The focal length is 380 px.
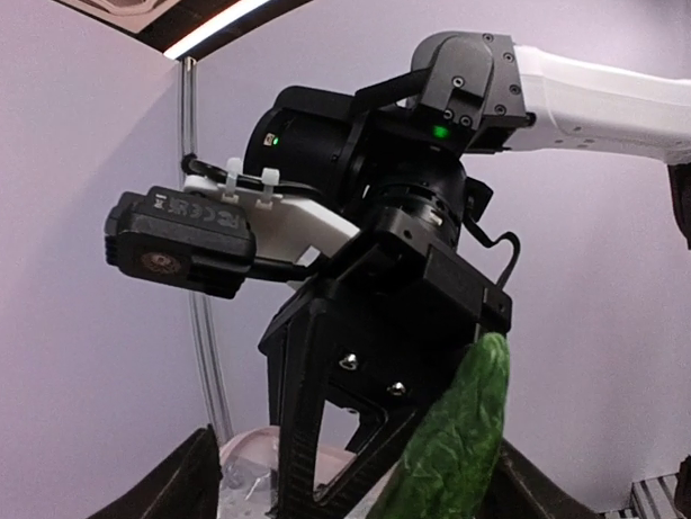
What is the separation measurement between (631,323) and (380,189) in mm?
451

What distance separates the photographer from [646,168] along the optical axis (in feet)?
1.33

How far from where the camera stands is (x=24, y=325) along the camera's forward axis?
0.41 m

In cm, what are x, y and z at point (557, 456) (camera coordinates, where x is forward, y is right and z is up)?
(44.7, 30.6, -28.5)

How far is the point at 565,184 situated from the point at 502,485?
49.5 cm

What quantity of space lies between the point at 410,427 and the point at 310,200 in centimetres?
9.0

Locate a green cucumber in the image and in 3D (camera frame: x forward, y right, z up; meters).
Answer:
(455, 441), at (0.072, 0.023, -0.038)

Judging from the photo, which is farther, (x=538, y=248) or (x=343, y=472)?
(x=538, y=248)

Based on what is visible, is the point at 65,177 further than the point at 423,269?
Yes

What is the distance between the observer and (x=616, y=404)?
418 millimetres

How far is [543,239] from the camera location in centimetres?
47.5

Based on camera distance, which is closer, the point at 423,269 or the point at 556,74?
the point at 423,269

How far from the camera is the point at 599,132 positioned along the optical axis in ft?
0.63

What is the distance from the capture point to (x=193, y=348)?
27.58 inches

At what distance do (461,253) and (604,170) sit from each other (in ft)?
0.79

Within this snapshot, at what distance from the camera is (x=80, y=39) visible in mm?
521

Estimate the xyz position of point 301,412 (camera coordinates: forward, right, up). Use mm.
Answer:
(114, -14, -48)

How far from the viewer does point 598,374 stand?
0.43 m
